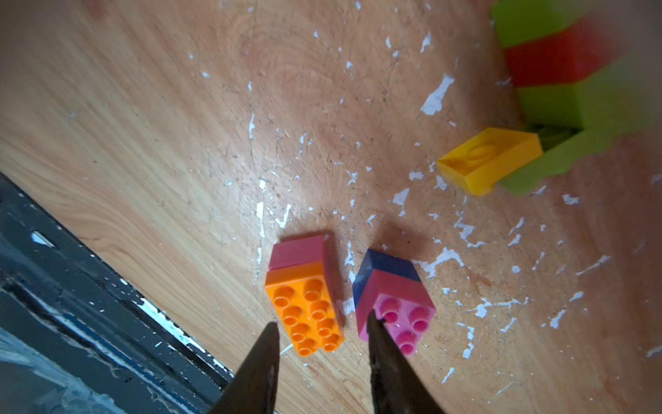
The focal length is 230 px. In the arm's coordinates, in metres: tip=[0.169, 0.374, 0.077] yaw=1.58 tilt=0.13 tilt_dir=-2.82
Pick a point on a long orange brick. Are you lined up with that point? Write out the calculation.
Long orange brick: at (306, 311)
Going straight down, the gripper lands at: (328, 292)
Offset right in the image ≈ -0.012 m
Offset up in the image ≈ -0.012 m
Image right, in the arm's axes = (cos(yaw), sin(yaw)) = (cos(1.58), sin(1.58)) = (-0.009, 1.000)
Image up, in the arm's axes = (-sin(yaw), cos(yaw)) = (-1.000, -0.009)
Move = offset right × image right + offset up × image up = -0.012 × (-0.009, 1.000) + (-0.012) × (-1.000, -0.009) = (0.012, -0.012) m
Goal = tip + move = (0.169, 0.374) + (0.012, -0.012) = (0.181, 0.362) m
Distance to move = √(0.012² + (-0.012)²) = 0.017 m
Lined up (within 0.02 m)? 0.017 < 0.02, so yes
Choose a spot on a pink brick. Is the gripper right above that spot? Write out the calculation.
Pink brick: at (404, 314)
Going straight down, the gripper lands at: (328, 292)
Offset right in the image ≈ 0.039 m
Offset up in the image ≈ -0.009 m
Image right, in the arm's axes = (cos(yaw), sin(yaw)) = (cos(1.58), sin(1.58)) = (-0.009, 1.000)
Image up, in the arm's axes = (-sin(yaw), cos(yaw)) = (-1.000, -0.009)
Move = offset right × image right + offset up × image up = 0.039 × (-0.009, 1.000) + (-0.009) × (-1.000, -0.009) = (0.009, 0.039) m
Goal = tip + move = (0.169, 0.374) + (0.009, 0.039) = (0.178, 0.413) m
Distance to move = √(0.009² + 0.039²) = 0.040 m
Lined up (within 0.02 m)? 0.040 ≥ 0.02, so no
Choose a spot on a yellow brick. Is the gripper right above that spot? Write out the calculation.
Yellow brick: at (488, 159)
Going straight down, the gripper lands at: (328, 292)
Offset right in the image ≈ 0.069 m
Offset up in the image ≈ 0.063 m
Image right, in the arm's axes = (cos(yaw), sin(yaw)) = (cos(1.58), sin(1.58)) = (-0.009, 1.000)
Image up, in the arm's axes = (-sin(yaw), cos(yaw)) = (-1.000, -0.009)
Move = offset right × image right + offset up × image up = 0.069 × (-0.009, 1.000) + 0.063 × (-1.000, -0.009) = (-0.064, 0.068) m
Goal = tip + move = (0.169, 0.374) + (-0.064, 0.068) = (0.105, 0.442) m
Distance to move = √((-0.064)² + 0.068²) = 0.093 m
Lined up (within 0.02 m)? 0.093 ≥ 0.02, so no
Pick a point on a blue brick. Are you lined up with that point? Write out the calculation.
Blue brick: at (388, 263)
Going straight down, the gripper lands at: (328, 292)
Offset right in the image ≈ 0.036 m
Offset up in the image ≈ 0.000 m
Image right, in the arm's axes = (cos(yaw), sin(yaw)) = (cos(1.58), sin(1.58)) = (-0.009, 1.000)
Image up, in the arm's axes = (-sin(yaw), cos(yaw)) = (-1.000, -0.009)
Move = offset right × image right + offset up × image up = 0.036 × (-0.009, 1.000) + 0.000 × (-1.000, -0.009) = (0.000, 0.036) m
Goal = tip + move = (0.169, 0.374) + (0.000, 0.036) = (0.169, 0.410) m
Distance to move = √(0.000² + 0.036²) = 0.036 m
Lined up (within 0.02 m)? 0.036 ≥ 0.02, so no
